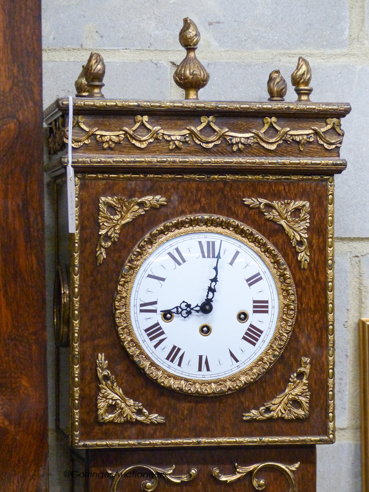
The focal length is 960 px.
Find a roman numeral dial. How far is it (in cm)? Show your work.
Position in the image: (189, 293)
Endpoints: (184, 380), (220, 228)
Size in the image = sqrt((220 - 184)^2 + (380 - 228)^2) = 156 px
Physical size: about 17.3 cm
Distance from the camera = focal length * physical size / size in the image = 960 * 17.3 / 156 = 106.5 cm
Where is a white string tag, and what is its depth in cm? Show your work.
Position in the image: (70, 175)
Endpoints: (69, 96), (71, 232)
Size in the image = sqrt((71 - 69)^2 + (232 - 96)^2) = 136 px
Physical size: about 14.8 cm
Distance from the camera = focal length * physical size / size in the image = 960 * 14.8 / 136 = 104.5 cm
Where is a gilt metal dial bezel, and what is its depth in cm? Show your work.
Position in the image: (247, 240)
Endpoints: (114, 296), (296, 308)
Size in the image = sqrt((296 - 114)^2 + (308 - 296)^2) = 182 px
Physical size: about 20.2 cm
Distance from the camera = focal length * physical size / size in the image = 960 * 20.2 / 182 = 106.5 cm
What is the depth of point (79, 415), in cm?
105.3
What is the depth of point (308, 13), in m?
1.22
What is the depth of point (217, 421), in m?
1.07
